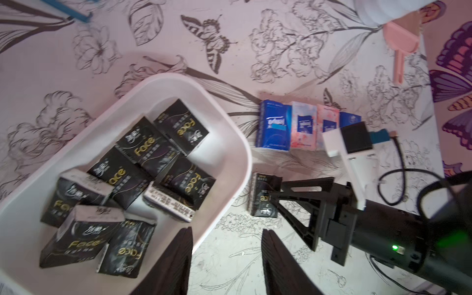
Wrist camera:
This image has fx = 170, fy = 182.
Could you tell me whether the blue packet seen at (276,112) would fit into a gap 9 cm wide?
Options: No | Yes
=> Yes
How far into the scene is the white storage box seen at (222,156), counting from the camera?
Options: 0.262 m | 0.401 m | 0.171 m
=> 0.262 m
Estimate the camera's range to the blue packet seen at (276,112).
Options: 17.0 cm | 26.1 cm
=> 26.1 cm
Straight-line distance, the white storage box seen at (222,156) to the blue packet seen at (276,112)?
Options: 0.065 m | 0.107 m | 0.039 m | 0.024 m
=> 0.107 m
